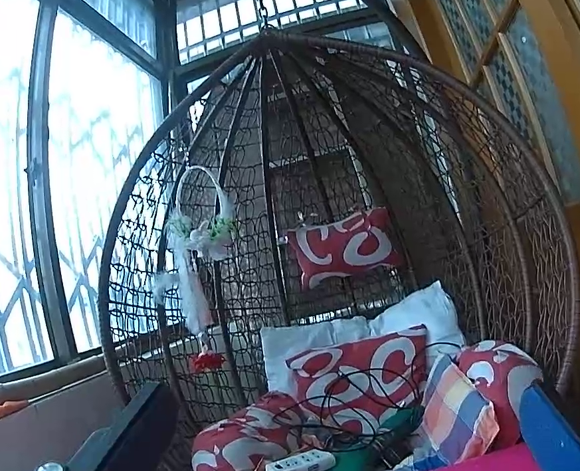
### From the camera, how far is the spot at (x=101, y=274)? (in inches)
Approximately 32.1 inches

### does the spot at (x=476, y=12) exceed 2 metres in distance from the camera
No

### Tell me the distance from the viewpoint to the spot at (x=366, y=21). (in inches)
Approximately 75.6 inches

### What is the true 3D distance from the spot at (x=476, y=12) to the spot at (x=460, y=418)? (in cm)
Approximately 106.0 centimetres

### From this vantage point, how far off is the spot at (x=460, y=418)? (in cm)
Approximately 61.8 centimetres

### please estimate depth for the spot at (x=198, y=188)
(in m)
Approximately 1.081 metres

